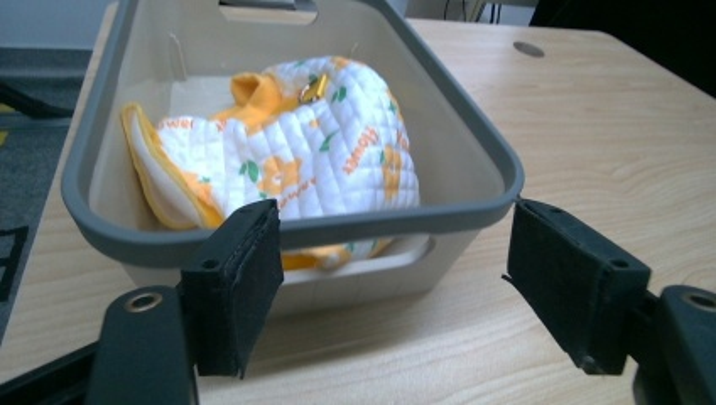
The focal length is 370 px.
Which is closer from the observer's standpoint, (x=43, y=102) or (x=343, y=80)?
(x=343, y=80)

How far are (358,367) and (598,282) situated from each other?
0.147 meters

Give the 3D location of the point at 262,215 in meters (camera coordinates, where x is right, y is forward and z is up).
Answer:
(-0.024, 0.090, -0.003)

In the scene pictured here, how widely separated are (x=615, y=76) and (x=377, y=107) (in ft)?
1.688

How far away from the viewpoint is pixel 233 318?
6.9 centimetres

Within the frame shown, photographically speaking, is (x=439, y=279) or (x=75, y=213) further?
(x=439, y=279)

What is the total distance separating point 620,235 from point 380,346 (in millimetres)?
230

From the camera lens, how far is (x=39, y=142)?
1.028 metres

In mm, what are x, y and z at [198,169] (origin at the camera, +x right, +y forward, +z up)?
(-90, 207, 19)

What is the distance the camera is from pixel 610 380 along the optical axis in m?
0.210

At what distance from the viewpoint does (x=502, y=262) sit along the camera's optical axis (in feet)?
0.837

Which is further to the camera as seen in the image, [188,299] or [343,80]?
[343,80]

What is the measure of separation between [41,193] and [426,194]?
1078 millimetres

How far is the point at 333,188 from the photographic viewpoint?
0.575ft

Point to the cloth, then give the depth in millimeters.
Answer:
(330,152), 191 millimeters

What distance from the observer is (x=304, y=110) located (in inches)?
8.56

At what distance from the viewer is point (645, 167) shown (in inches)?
14.78

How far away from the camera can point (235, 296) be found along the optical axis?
7.0 cm
